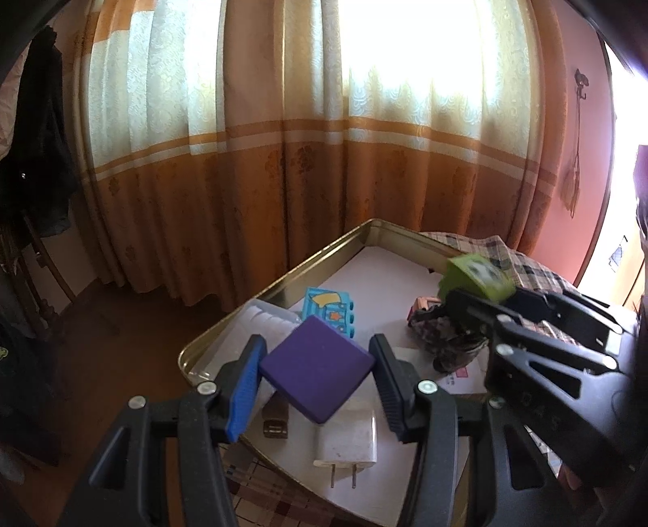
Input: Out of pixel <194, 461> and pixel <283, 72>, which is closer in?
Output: Of pixel <194, 461> and pixel <283, 72>, the one in front from the camera's view is pixel <194, 461>.
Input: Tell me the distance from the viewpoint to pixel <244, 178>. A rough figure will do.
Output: Pixel <244, 178> is at a depth of 57 centimetres.
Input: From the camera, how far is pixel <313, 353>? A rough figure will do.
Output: Looking through the camera, pixel <313, 353> is about 10 centimetres away.
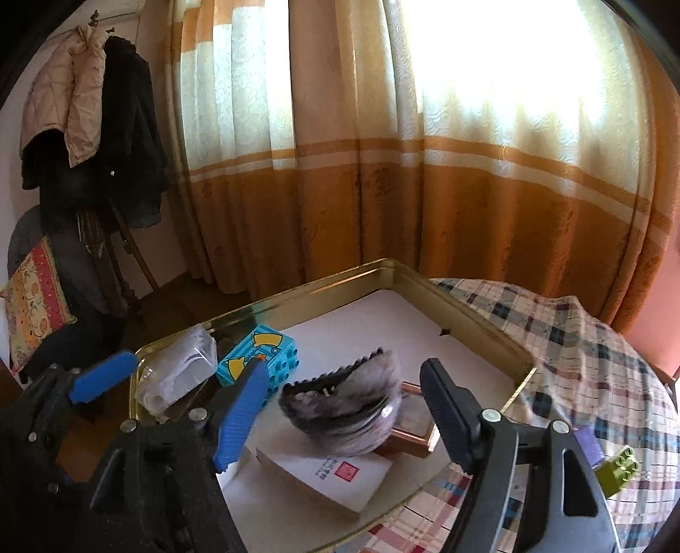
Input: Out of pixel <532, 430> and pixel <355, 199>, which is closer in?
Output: Of pixel <532, 430> and pixel <355, 199>, the one in front from the camera's view is pixel <532, 430>.
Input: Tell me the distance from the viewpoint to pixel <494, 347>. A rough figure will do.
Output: Pixel <494, 347> is at a depth of 20 centimetres.
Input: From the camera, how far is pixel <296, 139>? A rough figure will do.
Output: Looking through the camera, pixel <296, 139> is about 55 centimetres away.
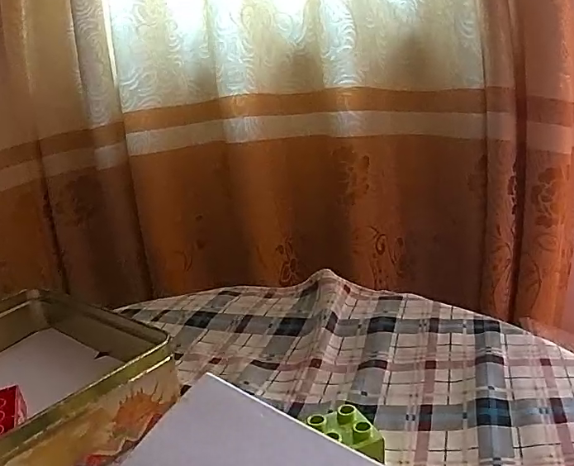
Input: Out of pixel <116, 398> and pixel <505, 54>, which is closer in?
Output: Of pixel <116, 398> and pixel <505, 54>, the one in front from the camera's view is pixel <116, 398>.
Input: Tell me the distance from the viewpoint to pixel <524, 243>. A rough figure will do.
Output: Pixel <524, 243> is at a depth of 60 centimetres.
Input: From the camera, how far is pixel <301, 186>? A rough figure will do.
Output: Looking through the camera, pixel <301, 186> is about 71 centimetres away.
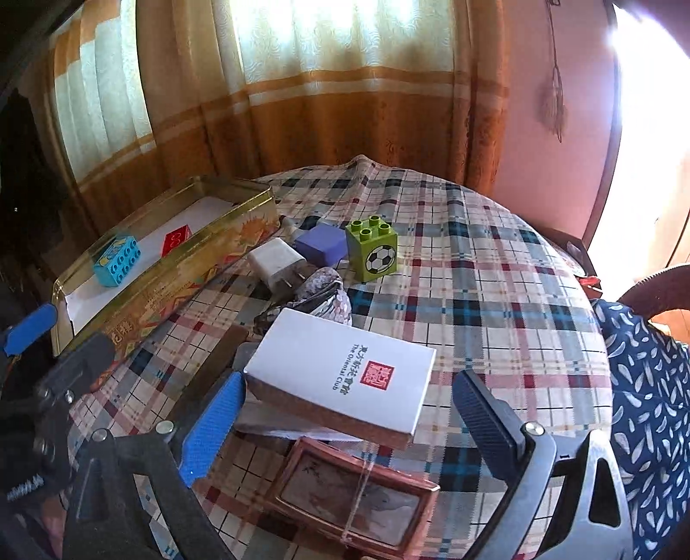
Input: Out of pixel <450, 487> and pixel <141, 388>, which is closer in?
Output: Of pixel <450, 487> and pixel <141, 388>, the one in front from the camera's view is pixel <450, 487>.
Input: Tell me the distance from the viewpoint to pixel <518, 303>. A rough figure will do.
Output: Pixel <518, 303> is at a depth of 17 centimetres.
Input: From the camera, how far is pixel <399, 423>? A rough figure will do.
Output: Looking through the camera, pixel <399, 423> is about 9 centimetres away.
